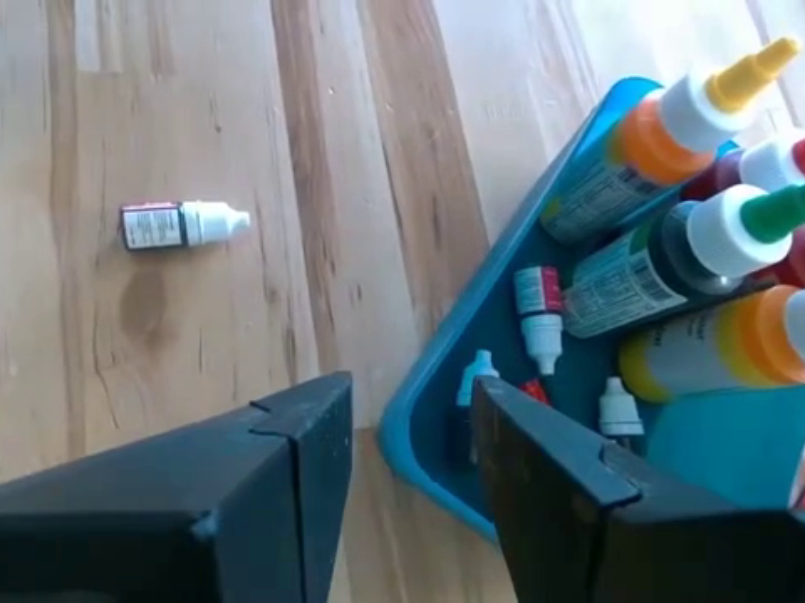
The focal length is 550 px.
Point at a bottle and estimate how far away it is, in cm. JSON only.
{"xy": [656, 148], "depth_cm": 19.4}
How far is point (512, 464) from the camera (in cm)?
8.3
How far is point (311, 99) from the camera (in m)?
0.257
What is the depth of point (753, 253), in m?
0.164
